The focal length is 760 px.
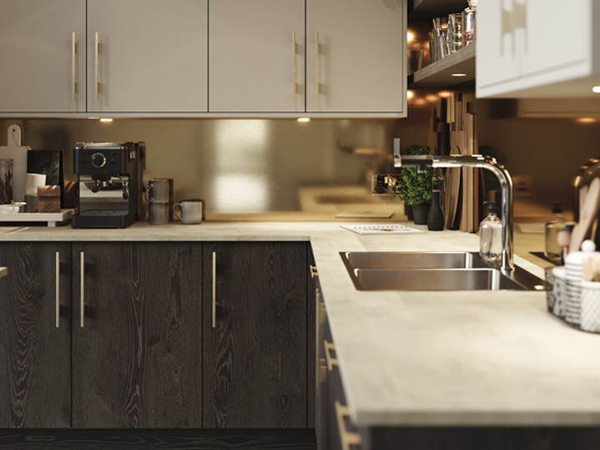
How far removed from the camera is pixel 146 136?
3726 millimetres

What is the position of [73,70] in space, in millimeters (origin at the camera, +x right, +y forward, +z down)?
(-983, 3315, -671)

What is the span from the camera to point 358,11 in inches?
132

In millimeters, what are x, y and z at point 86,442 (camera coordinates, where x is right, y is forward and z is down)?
(-898, 3219, 915)

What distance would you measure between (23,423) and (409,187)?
1.95 m

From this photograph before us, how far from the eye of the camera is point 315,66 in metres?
3.36

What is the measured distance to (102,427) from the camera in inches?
125

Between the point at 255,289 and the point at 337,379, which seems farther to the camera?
the point at 255,289

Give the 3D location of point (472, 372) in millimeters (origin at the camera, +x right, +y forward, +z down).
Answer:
(259, 1148, 222)

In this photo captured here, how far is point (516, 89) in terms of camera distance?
1.53m

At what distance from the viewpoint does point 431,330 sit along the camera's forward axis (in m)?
1.43

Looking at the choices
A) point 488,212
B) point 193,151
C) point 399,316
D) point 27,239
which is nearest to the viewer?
point 399,316

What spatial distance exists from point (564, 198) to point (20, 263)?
2133 millimetres

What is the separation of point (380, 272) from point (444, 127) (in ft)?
4.96

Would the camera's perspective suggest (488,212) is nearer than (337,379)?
No

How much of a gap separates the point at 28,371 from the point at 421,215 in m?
1.85

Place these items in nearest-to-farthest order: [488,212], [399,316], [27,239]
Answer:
[399,316]
[488,212]
[27,239]

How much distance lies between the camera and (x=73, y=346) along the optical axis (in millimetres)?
3161

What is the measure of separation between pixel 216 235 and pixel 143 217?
755 mm

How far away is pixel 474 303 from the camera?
168cm

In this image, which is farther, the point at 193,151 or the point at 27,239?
the point at 193,151

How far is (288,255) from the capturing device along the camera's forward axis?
10.4 ft

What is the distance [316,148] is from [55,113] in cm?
123
